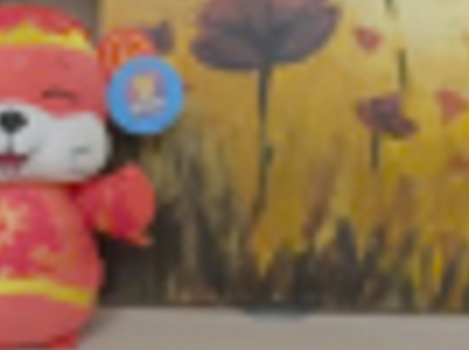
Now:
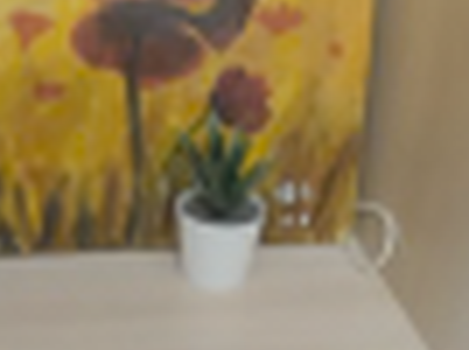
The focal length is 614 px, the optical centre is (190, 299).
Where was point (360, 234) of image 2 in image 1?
out of view
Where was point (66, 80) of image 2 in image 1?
out of view
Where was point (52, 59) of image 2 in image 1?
[467, 137]
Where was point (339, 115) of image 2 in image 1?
out of view
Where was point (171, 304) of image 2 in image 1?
out of view
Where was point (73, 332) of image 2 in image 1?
out of view
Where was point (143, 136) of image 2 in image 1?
out of view
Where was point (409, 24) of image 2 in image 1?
out of view
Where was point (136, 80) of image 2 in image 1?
out of view
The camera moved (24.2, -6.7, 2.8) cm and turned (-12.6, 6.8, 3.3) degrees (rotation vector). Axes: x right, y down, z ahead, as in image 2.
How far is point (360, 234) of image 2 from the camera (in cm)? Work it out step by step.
In image 1: out of view, so can't triangulate
Depth ≈ 47.1 cm
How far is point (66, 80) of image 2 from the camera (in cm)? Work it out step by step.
In image 1: out of view, so can't triangulate
Depth ≈ 38.5 cm
